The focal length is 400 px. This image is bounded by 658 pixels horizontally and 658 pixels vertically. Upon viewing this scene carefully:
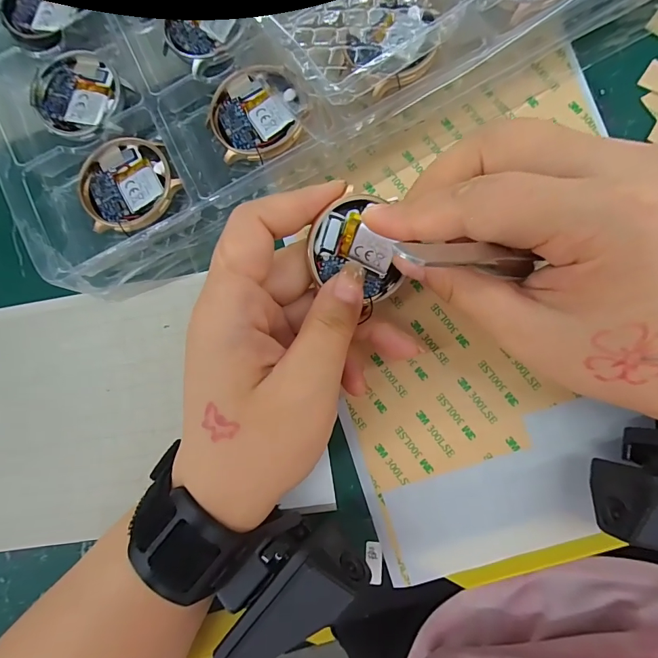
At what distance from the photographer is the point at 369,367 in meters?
0.201

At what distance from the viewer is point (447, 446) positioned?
19.5 centimetres

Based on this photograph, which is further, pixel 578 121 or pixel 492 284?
pixel 578 121

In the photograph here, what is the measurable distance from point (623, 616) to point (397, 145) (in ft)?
1.021

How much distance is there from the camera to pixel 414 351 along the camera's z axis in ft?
0.564

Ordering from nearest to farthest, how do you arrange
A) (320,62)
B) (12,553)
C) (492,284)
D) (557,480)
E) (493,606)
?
(492,284) → (320,62) → (557,480) → (12,553) → (493,606)

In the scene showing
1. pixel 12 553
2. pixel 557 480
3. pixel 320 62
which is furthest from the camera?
pixel 12 553

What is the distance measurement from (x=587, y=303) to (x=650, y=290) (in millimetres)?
15

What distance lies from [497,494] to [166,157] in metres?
0.226

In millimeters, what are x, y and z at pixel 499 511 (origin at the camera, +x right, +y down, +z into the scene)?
(80, 86, 189)

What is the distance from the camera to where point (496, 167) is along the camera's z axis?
5.18 inches

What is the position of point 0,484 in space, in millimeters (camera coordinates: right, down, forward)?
(-275, 130, 336)

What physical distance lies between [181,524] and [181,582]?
0.020 meters

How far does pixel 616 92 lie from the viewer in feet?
0.661

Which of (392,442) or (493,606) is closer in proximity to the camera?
(392,442)

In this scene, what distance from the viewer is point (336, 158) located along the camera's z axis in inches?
8.27

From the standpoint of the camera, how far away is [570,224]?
0.110 m

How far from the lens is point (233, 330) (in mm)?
136

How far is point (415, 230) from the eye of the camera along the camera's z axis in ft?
0.449

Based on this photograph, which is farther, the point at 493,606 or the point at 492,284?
the point at 493,606

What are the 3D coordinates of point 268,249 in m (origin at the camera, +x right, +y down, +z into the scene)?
(-0.023, -0.030, 0.150)

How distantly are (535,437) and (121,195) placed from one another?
0.231 metres
